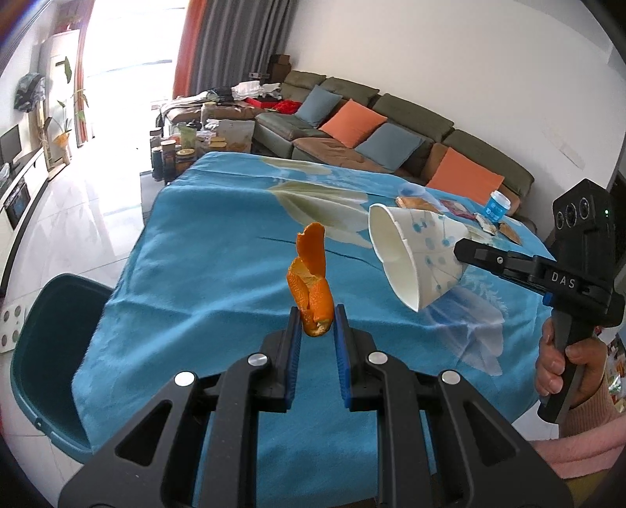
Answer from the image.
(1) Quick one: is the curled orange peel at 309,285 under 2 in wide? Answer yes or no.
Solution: Yes
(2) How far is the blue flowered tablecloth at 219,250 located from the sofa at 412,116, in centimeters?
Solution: About 188.5 cm apart.
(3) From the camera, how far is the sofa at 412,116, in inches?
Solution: Close to 60.9 in.
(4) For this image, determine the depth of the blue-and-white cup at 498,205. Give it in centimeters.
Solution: 44.2 cm or so.
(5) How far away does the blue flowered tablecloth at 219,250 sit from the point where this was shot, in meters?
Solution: About 0.213 m.
